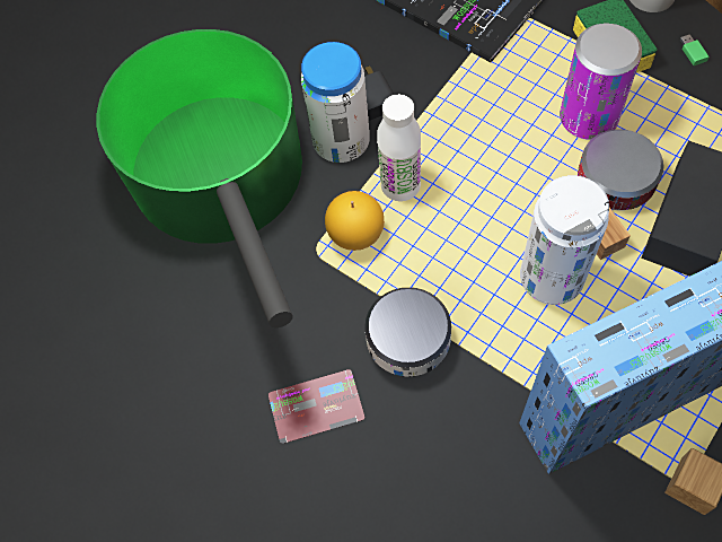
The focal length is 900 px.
Prompt: Camera distance of the jar at pixel (563, 238) (inches)?
Response: 31 inches.

Prompt: Distance of the block at pixel (697, 481) from the lens (inches)?
Response: 31 inches.

Prompt: how far away is point (50, 527) from the camera in this shot
Give it in inches.
Response: 33 inches.

